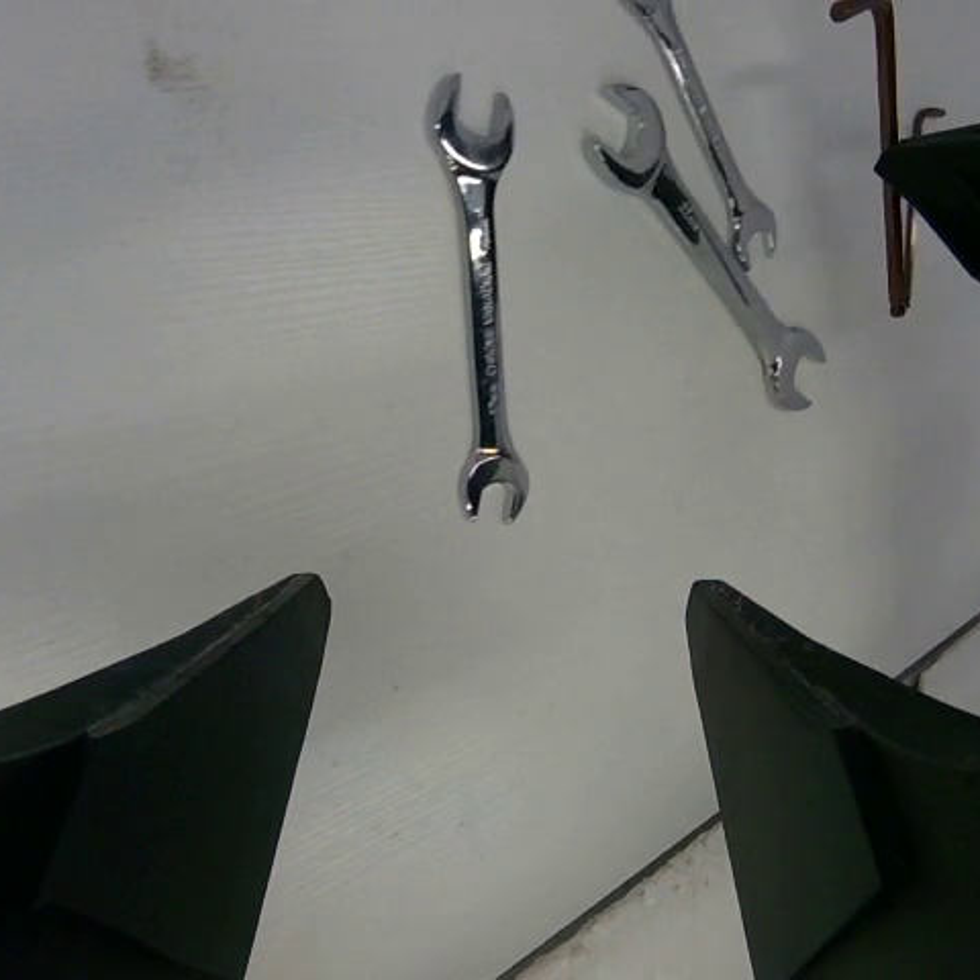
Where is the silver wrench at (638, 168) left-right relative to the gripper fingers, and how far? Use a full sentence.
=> To be in line with the silver wrench at (638, 168), the fingertips should slide 5.0 centimeters to the right.
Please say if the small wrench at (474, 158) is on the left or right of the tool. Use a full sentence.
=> The lateral correction needed for the small wrench at (474, 158) is to the left.
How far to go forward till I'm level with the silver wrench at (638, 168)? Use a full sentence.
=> The along-axis distance from the fingertips to the silver wrench at (638, 168) works out to 26.6 centimeters.
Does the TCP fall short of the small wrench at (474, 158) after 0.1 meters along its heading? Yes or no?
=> yes
